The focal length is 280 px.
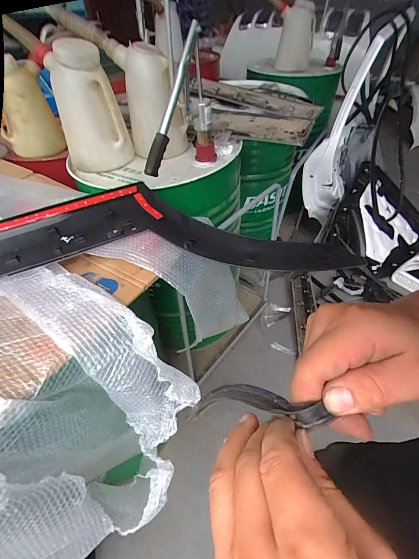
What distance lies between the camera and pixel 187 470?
3.696ft

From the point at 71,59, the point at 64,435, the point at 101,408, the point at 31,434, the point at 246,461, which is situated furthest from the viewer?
the point at 71,59

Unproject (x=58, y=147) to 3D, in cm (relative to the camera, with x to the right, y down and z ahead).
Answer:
(-59.1, -51.7, 111.4)

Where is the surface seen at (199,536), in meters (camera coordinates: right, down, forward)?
(-0.037, 0.908, 1.004)

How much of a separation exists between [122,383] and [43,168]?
2.743ft

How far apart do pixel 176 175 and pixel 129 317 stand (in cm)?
50.8

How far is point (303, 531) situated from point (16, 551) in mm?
575

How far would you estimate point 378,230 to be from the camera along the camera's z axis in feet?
6.004

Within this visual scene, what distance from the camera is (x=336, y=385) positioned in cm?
16.7

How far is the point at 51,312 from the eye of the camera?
1.651ft

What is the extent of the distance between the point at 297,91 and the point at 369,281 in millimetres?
1101

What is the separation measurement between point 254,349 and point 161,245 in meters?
1.035

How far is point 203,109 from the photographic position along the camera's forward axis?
2.479 ft

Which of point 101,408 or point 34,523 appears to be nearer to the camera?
point 34,523

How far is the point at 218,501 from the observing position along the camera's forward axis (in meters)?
0.140

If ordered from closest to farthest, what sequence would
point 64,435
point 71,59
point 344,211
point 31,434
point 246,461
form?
1. point 246,461
2. point 31,434
3. point 64,435
4. point 71,59
5. point 344,211

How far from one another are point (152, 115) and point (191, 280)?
0.533 meters

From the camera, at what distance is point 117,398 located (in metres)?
0.544

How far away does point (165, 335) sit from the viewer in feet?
4.217

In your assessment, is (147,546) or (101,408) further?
(147,546)

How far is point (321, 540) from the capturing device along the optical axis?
10.3cm

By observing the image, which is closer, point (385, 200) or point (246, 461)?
point (246, 461)

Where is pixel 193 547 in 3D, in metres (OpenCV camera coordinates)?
(-0.056, 0.924, 0.983)
